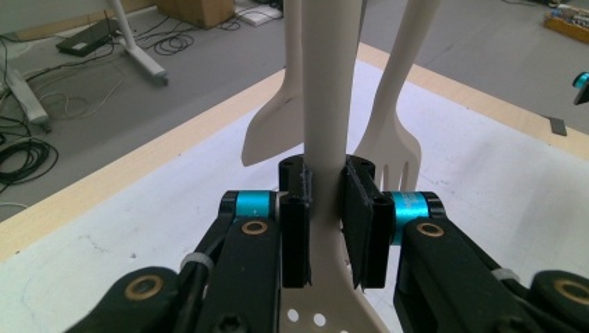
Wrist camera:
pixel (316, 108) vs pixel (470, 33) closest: pixel (316, 108)
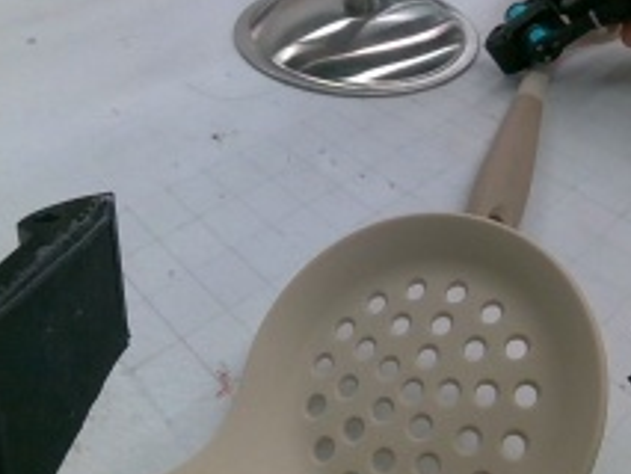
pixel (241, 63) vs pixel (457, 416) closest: pixel (457, 416)
